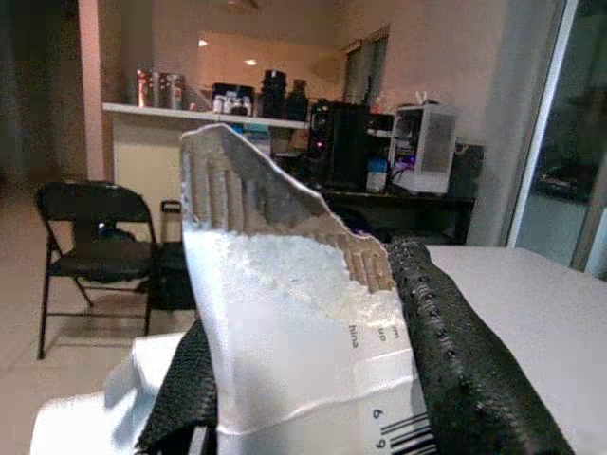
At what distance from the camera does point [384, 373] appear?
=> 2.7 in or so.
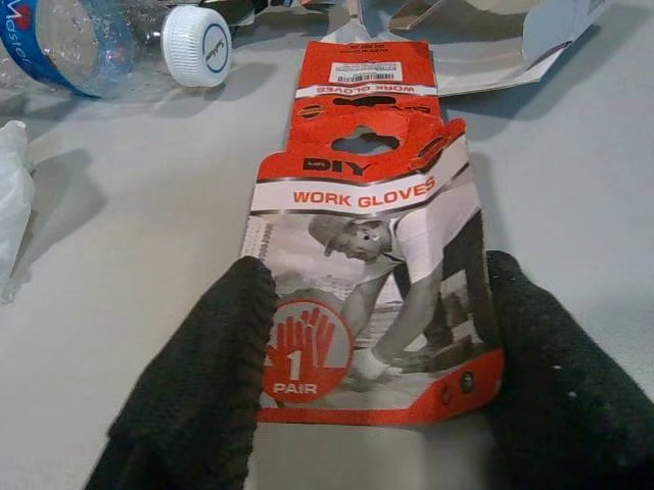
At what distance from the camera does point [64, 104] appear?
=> 7.6 in or so.
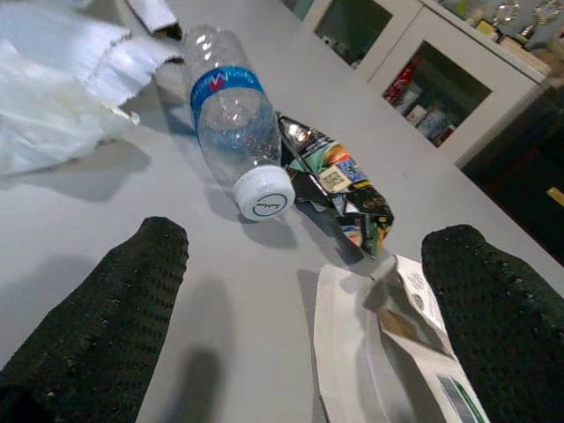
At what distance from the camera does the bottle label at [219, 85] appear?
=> 7.9 in or so.
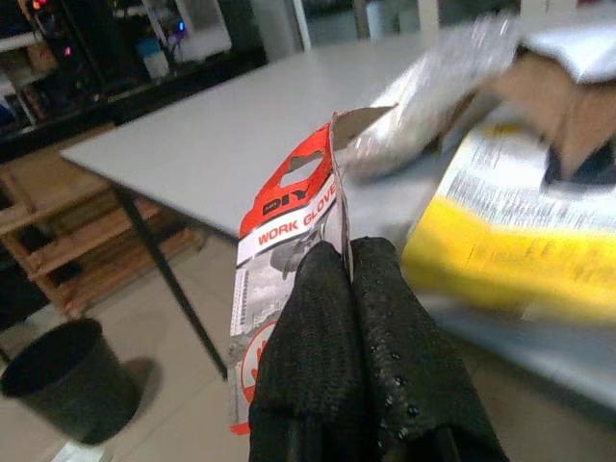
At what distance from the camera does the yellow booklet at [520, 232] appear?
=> 5.9 in or so.
